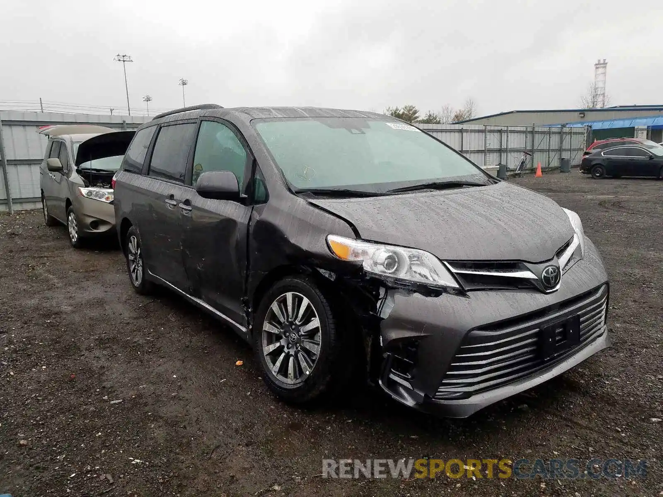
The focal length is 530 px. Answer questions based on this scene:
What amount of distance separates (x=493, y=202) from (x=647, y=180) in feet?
69.1

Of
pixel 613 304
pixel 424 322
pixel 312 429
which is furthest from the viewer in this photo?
pixel 613 304

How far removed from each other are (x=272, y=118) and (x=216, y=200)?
0.70 metres

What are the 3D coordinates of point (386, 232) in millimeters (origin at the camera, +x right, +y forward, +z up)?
(274, 2623, 82)

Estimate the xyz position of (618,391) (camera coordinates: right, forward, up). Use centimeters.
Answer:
(171, 313, -85)

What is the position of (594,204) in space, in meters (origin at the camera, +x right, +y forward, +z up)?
(6.47, 12.96, 1.08)

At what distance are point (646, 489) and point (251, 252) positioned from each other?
232cm

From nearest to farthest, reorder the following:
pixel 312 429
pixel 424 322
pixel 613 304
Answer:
pixel 424 322 → pixel 312 429 → pixel 613 304

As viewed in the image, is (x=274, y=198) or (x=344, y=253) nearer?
(x=344, y=253)

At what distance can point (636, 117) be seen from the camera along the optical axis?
48000 mm

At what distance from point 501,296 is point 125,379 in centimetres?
255

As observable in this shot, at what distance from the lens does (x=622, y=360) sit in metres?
3.54

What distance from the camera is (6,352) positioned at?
405cm

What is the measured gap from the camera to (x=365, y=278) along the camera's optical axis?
8.37ft

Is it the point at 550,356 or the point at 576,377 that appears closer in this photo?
the point at 550,356

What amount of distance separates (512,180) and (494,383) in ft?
71.8

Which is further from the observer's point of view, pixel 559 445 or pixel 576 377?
pixel 576 377

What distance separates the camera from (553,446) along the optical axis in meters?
2.62

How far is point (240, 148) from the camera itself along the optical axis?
3.53 meters

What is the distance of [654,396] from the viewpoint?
10.0ft

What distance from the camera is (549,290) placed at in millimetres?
2600

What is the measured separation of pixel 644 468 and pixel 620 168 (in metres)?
21.9

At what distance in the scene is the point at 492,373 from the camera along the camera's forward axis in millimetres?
2463
